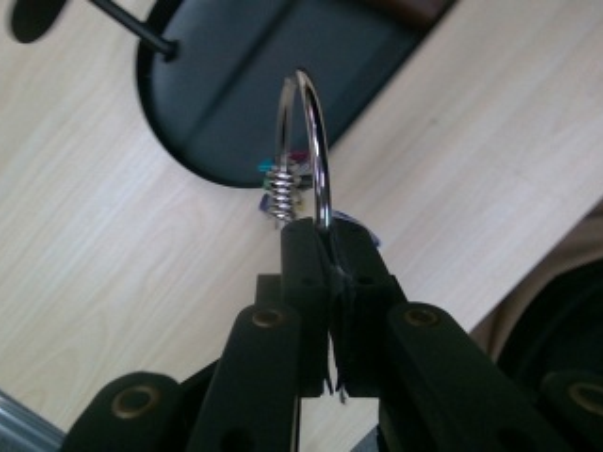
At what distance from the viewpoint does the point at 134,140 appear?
1.001ft

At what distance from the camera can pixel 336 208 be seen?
1.083 feet

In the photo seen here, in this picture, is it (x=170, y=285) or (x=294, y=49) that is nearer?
(x=294, y=49)

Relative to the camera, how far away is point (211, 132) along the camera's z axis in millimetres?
309

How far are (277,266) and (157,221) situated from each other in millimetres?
103

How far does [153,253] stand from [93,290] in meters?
0.060

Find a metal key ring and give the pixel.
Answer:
(315, 149)

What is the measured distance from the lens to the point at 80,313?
33.0 cm

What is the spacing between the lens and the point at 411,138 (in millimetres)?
325

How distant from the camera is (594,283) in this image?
39.6 cm

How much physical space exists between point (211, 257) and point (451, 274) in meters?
0.201

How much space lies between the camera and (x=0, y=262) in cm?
31.5

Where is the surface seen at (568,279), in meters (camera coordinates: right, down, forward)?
(0.259, 0.052, 0.407)

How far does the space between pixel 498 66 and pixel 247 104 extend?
19.5 cm

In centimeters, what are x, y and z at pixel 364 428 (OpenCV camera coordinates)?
(5.8, 18.7, 37.8)

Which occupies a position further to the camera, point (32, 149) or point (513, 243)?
point (513, 243)

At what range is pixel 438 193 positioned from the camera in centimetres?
33.6

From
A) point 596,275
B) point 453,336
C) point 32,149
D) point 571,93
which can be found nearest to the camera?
point 453,336
